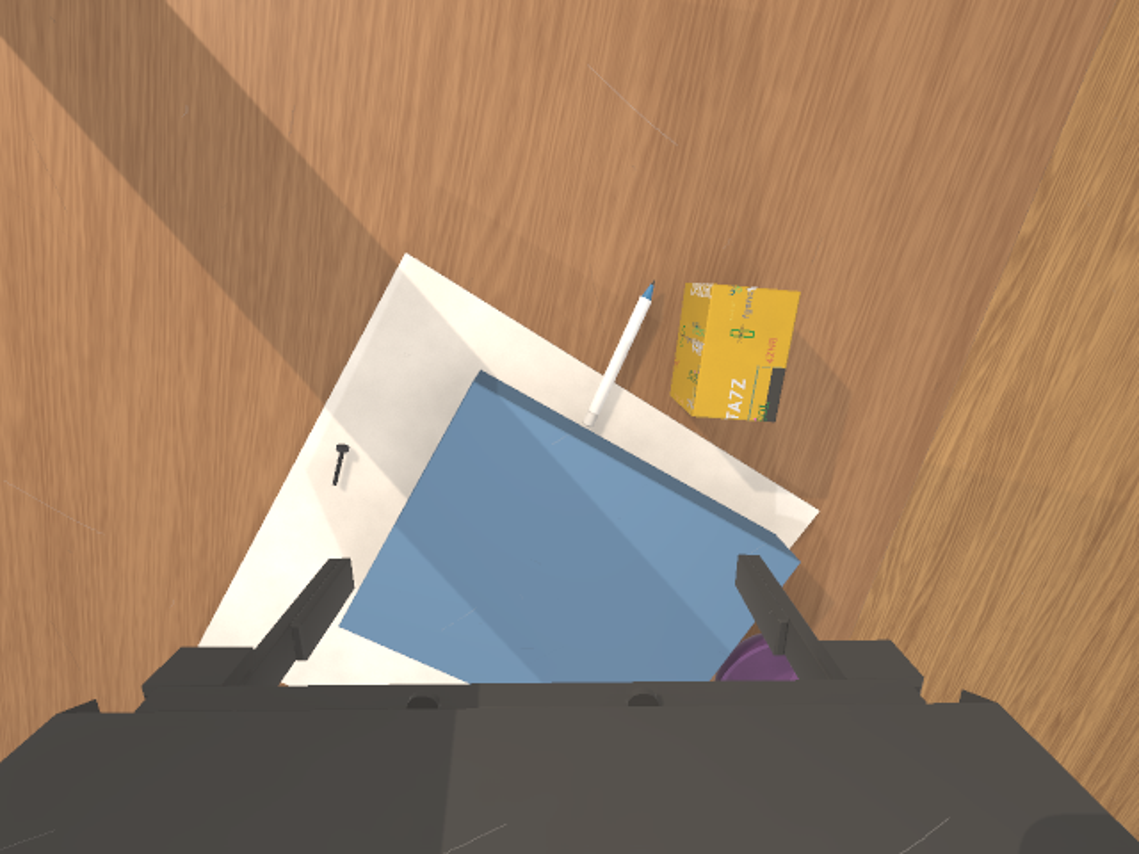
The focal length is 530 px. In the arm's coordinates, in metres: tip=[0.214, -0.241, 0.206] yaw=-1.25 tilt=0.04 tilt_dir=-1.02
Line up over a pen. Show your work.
Pen: at (620, 356)
Going straight down, the gripper lands at: (543, 401)
Gap right in the image ~ 0.046 m
Gap up in the image ~ 0.027 m
Image right, in the arm's axes = (cos(yaw), sin(yaw)) = (cos(-1.25), sin(-1.25)) = (0.315, -0.949)
Image up, in the arm's axes = (-sin(yaw), cos(yaw)) = (0.949, 0.315)
Move = gap right * image right + gap up * image up = 0.046 * (0.315, -0.949) + 0.027 * (0.949, 0.315) = (0.040, -0.035) m
New position = tip + move = (0.214, -0.241) + (0.040, -0.035) = (0.254, -0.276) m
Length of the move = sqrt(0.040**2 + (-0.035)**2) = 0.053 m
Lined up to begin with (within 0.02 m)? 0.053 >= 0.02, so no
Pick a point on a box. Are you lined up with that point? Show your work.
Box: at (557, 557)
Going straight down, the gripper lands at: (543, 401)
Gap right in the image ~ 0.007 m
Gap up in the image ~ -0.086 m
Image right, in the arm's axes = (cos(yaw), sin(yaw)) = (cos(-1.25), sin(-1.25)) = (0.315, -0.949)
Image up, in the arm's axes = (-sin(yaw), cos(yaw)) = (0.949, 0.315)
Move = gap right * image right + gap up * image up = 0.007 * (0.315, -0.949) + (-0.086) * (0.949, 0.315) = (-0.079, -0.034) m
New position = tip + move = (0.214, -0.241) + (-0.079, -0.034) = (0.135, -0.275) m
Length of the move = sqrt((-0.079)**2 + (-0.034)**2) = 0.086 m
Lined up (within 0.02 m)? 0.086 >= 0.02, so no
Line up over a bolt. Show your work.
Bolt: at (339, 463)
Going straight down, the gripper lands at: (543, 401)
Gap right in the image ~ -0.125 m
Gap up in the image ~ -0.036 m
Image right, in the arm's axes = (cos(yaw), sin(yaw)) = (cos(-1.25), sin(-1.25)) = (0.315, -0.949)
Image up, in the arm's axes = (-sin(yaw), cos(yaw)) = (0.949, 0.315)
Move = gap right * image right + gap up * image up = -0.125 * (0.315, -0.949) + (-0.036) * (0.949, 0.315) = (-0.074, 0.107) m
New position = tip + move = (0.214, -0.241) + (-0.074, 0.107) = (0.140, -0.134) m
Length of the move = sqrt((-0.074)**2 + 0.107**2) = 0.130 m
Lined up to begin with (within 0.02 m)? 0.130 >= 0.02, so no
